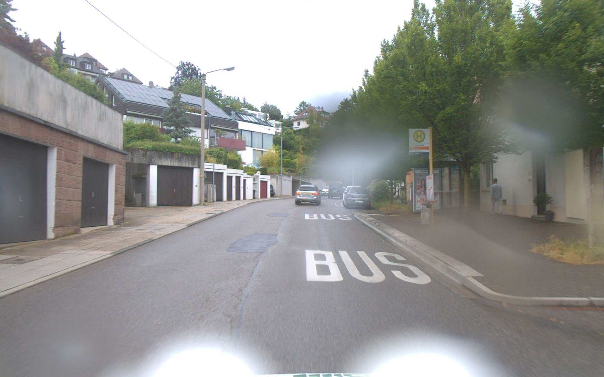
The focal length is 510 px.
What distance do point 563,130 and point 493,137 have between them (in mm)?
5746

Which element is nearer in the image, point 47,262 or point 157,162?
point 47,262

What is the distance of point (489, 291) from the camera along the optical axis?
7.41 m

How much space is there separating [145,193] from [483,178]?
756 inches

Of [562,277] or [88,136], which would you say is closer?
[562,277]

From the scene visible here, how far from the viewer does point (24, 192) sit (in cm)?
1227

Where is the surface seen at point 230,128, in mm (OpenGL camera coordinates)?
(-9882, 7014, -65649)

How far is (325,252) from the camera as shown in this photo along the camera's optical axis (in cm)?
1163

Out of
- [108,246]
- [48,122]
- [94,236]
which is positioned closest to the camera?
[108,246]

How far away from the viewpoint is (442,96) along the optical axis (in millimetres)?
16470

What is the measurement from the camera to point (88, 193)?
1593 centimetres

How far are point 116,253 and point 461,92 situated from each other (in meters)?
11.4

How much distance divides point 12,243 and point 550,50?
1255cm

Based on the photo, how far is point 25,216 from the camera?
484 inches

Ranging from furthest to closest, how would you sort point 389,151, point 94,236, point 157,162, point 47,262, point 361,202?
point 361,202
point 157,162
point 389,151
point 94,236
point 47,262

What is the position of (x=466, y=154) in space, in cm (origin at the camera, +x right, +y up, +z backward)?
(585, 109, -1857)

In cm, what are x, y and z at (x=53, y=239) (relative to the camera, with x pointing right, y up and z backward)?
(-660, -133, -1319)

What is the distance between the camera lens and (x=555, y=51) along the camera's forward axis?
10594 mm

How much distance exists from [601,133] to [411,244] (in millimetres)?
4781

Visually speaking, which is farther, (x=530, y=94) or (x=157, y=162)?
(x=157, y=162)

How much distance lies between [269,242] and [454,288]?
641 cm

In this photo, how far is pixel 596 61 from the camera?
987 centimetres

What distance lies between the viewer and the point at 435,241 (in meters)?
12.9
